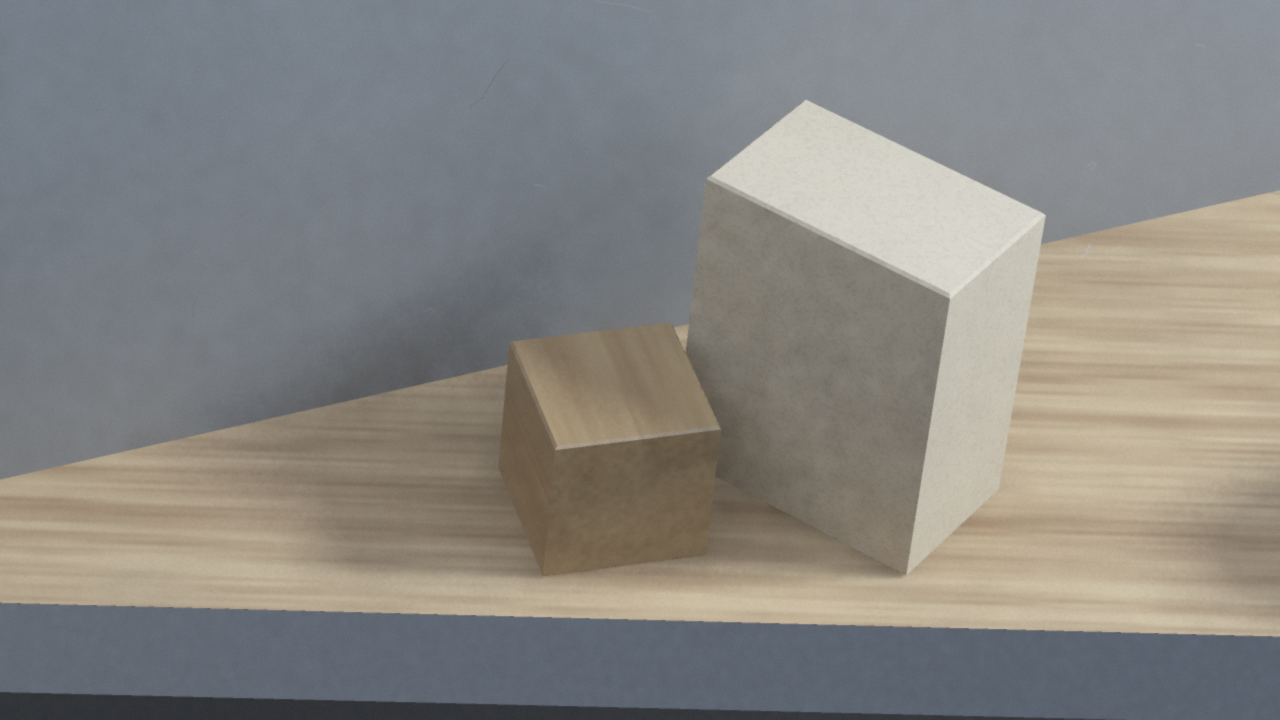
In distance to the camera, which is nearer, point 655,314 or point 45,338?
point 45,338

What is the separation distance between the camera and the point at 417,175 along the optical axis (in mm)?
1212

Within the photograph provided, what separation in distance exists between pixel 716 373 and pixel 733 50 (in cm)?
8.0

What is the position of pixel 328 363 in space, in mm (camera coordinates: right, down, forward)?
(-76, 1, 1237)

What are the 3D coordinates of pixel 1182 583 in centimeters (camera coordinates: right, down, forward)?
(13.1, 5.4, 122.1)

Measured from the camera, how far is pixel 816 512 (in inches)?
48.09

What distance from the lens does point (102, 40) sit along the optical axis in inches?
45.06

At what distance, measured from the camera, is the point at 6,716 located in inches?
29.93

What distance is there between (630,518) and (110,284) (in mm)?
135

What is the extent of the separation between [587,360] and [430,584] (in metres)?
0.065

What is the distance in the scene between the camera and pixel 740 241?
119.1 centimetres

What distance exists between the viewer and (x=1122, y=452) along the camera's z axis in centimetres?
125.8

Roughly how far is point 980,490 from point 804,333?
0.069m

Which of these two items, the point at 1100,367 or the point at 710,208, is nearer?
the point at 710,208

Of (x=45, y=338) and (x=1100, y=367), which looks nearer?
(x=45, y=338)

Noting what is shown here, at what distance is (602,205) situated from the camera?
1244mm

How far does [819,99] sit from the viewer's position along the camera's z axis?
1.254 meters
